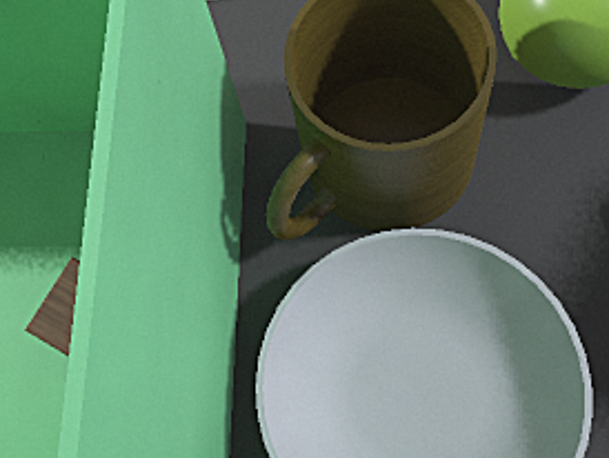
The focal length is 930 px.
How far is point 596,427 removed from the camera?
42.3cm

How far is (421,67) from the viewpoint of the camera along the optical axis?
0.47m

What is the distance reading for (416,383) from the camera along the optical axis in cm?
43.2

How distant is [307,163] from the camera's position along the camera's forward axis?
0.38m

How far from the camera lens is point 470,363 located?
1.419 ft

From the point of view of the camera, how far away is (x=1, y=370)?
45.1cm

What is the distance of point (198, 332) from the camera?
0.36 meters

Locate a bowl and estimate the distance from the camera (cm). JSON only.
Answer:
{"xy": [423, 396], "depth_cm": 42.9}

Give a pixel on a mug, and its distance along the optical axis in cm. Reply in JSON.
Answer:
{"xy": [383, 87], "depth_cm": 48.1}
